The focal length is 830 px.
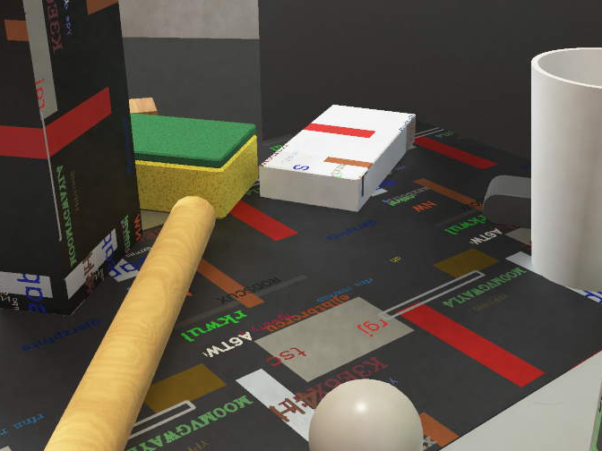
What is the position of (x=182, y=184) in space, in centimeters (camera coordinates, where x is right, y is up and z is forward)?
(-7.0, 2.4, 49.0)

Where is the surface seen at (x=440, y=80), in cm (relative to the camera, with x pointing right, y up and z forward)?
(14.2, 14.9, 83.9)

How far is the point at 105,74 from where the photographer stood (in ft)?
1.35

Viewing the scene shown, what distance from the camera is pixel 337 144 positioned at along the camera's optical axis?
54.5cm

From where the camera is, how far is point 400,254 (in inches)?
17.78

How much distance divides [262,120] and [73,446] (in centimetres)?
72.5

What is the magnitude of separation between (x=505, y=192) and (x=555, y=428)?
185 mm

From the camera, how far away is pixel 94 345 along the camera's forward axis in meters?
0.38

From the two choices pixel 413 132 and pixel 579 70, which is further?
pixel 413 132

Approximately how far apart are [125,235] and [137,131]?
0.09m

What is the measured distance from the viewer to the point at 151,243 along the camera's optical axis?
46.7 cm

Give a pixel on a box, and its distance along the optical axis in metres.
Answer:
[338,157], 0.523 metres

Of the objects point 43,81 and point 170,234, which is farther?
point 170,234

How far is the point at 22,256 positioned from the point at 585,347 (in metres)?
0.26

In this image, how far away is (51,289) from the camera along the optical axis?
1.291 feet

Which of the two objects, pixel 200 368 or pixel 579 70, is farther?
pixel 579 70

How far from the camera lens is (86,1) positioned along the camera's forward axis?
0.39 meters

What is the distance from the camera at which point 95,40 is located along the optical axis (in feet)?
1.30

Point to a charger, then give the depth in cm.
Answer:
(509, 201), 47.5 cm

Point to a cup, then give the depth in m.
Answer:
[595,154], 0.375 m
